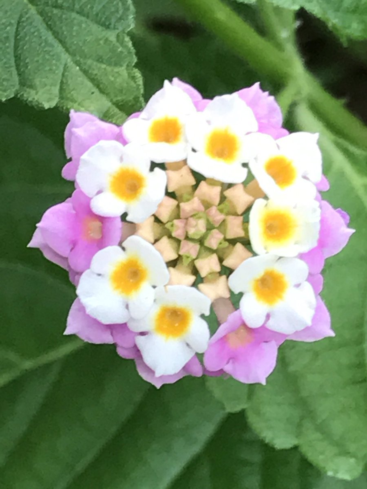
> Hey, how wide's the lantana flower cluster @ 195,234, in cm?
about 2.9 cm
> Range to the white flower with yellow center @ 122,281, in cm?
about 9.8 cm
